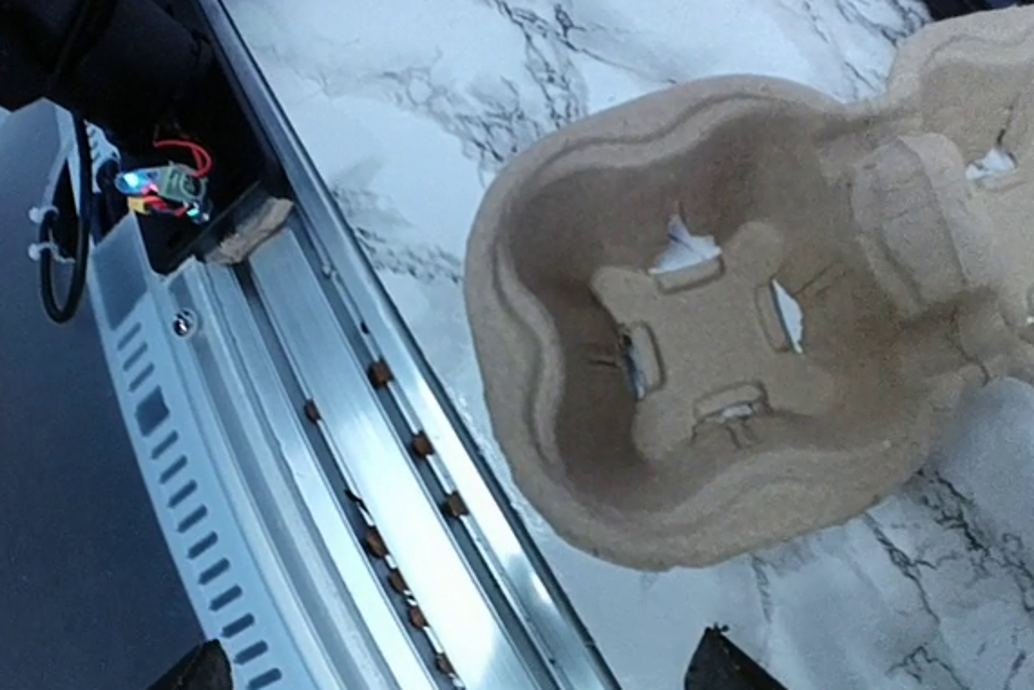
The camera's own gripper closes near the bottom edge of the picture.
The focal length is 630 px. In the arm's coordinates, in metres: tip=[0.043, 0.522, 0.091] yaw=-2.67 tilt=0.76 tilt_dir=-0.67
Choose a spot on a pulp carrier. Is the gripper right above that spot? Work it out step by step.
Pulp carrier: pixel (741, 352)
Spot straight below the gripper: (561, 605)
Offset right in the picture ~ 0.053 m
Offset up in the picture ~ 0.067 m
Picture right, in the arm's axes = (cos(yaw), sin(yaw)) = (cos(-2.67), sin(-2.67)) = (-0.891, -0.454)
Picture up, in the arm's axes = (-sin(yaw), cos(yaw)) = (0.454, -0.891)
Move = offset right * picture right + offset up * picture up = 0.053 * (-0.891, -0.454) + 0.067 * (0.454, -0.891) = (-0.017, -0.084) m
Target = tip + move = (0.043, 0.522) + (-0.017, -0.084) = (0.026, 0.438) m
Distance to move = sqrt((-0.017)**2 + (-0.084)**2) = 0.086 m
Lined up (within 0.02 m)? 0.086 >= 0.02, so no
